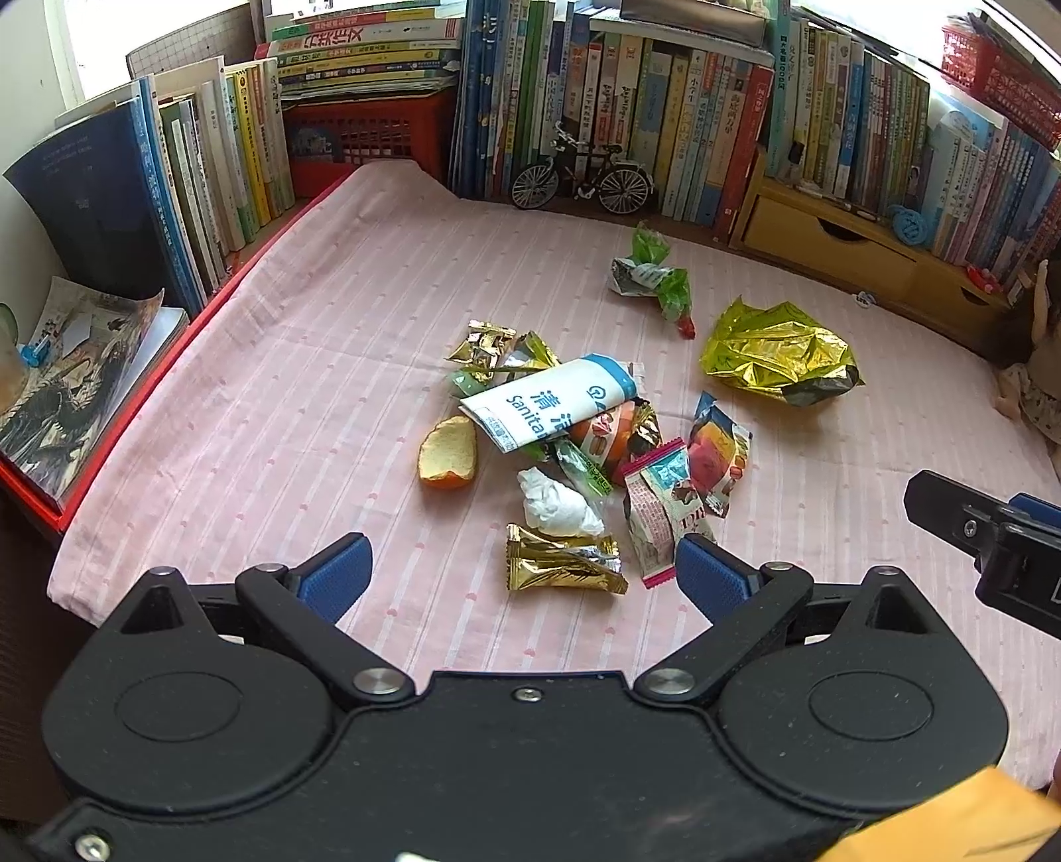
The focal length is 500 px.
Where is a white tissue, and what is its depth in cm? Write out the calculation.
Pixel: (554, 510)
Endpoints: (522, 491), (599, 535)
Apparent size = sqrt((599 - 522)^2 + (535 - 491)^2) = 89 px
Actual size ≈ 5.7 cm
Distance from the camera = focal length * actual size / apparent size = 500 * 5.7 / 89 = 32.0 cm
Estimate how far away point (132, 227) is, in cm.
32.7
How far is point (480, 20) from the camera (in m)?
0.405
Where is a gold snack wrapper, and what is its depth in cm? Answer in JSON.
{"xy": [488, 342], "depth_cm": 37.8}
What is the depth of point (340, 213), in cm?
48.3
